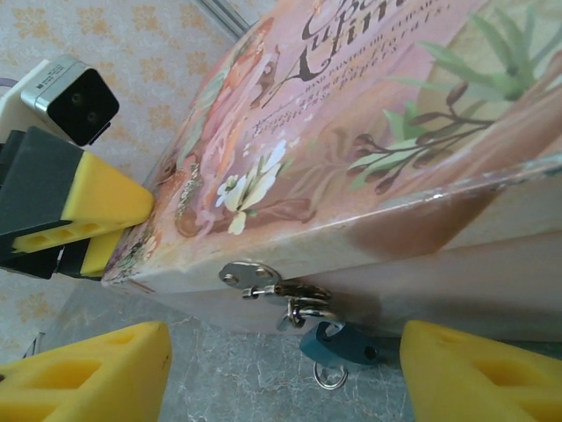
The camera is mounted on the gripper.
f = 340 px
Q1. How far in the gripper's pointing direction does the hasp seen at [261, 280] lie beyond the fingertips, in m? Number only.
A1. 0.009

